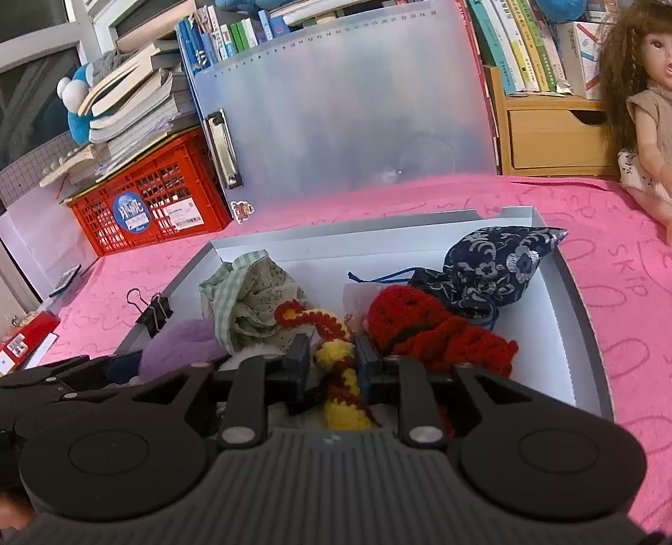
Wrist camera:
Input: depth from camera for the dark blue flower pouch seen at <495, 262>
Output: That's 16.1 cm.
Input: How far back from the lens is point <369, 1>?
Output: That's 26.2 cm.
Input: Depth comparison between point <542, 372> and point <397, 455>: which is farther?
Output: Point <542, 372> is the more distant one.
Input: From the camera, how far is point <227, 343>?
Output: It's about 16.5 cm away.
Input: Need depth of point <76, 127> from the camera.
Output: Point <76, 127> sits about 39.5 cm away.
